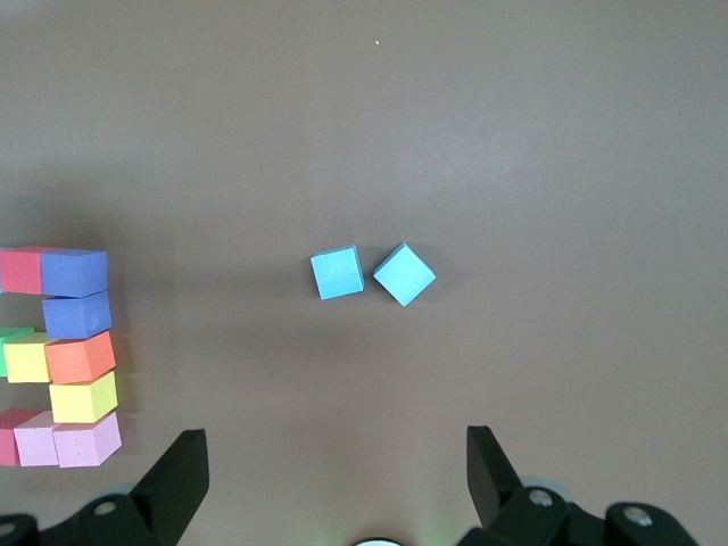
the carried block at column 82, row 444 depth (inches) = 26
